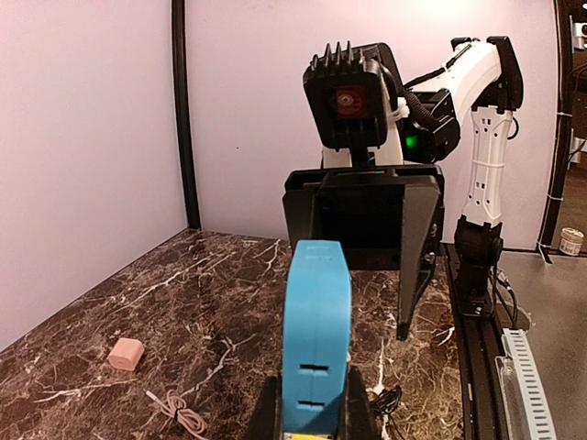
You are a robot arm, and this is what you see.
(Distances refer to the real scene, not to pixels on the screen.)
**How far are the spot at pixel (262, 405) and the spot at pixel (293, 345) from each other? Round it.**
2 centimetres.

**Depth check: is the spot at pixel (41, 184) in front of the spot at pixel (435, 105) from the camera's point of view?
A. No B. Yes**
A.

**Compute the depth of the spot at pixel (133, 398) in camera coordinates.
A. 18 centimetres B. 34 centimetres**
B.

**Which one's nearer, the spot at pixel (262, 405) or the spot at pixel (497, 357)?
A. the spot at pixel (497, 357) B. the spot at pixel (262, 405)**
B.

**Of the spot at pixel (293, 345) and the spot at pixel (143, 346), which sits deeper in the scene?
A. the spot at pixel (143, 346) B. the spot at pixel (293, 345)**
A.

